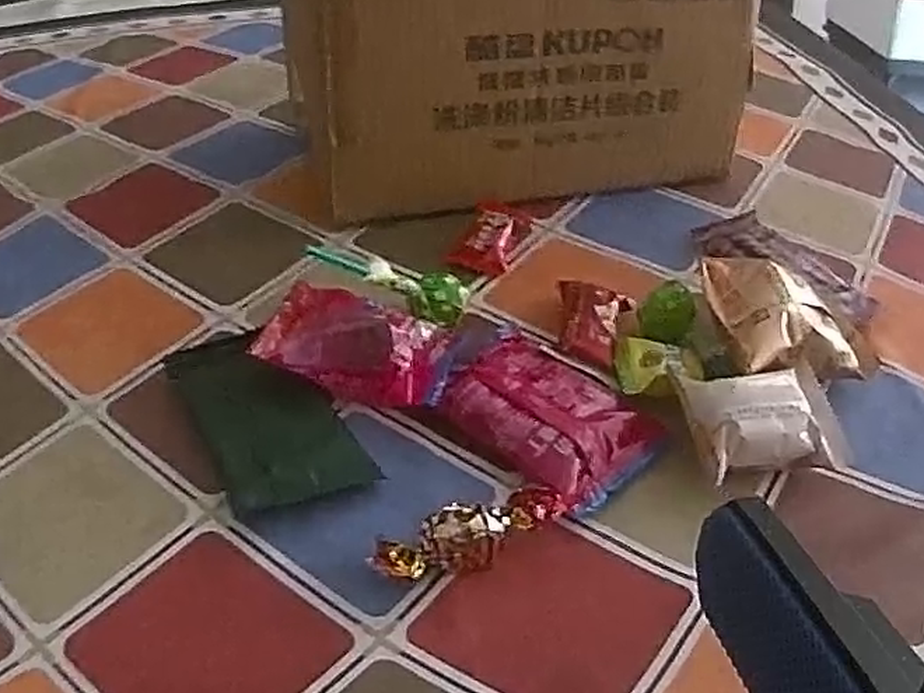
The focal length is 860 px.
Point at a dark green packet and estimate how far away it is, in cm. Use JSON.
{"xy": [272, 429], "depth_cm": 30.3}
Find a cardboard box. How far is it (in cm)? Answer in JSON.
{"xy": [529, 30], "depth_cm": 37.8}
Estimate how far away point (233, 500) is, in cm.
27.9
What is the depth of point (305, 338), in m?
0.313
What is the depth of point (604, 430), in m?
0.287
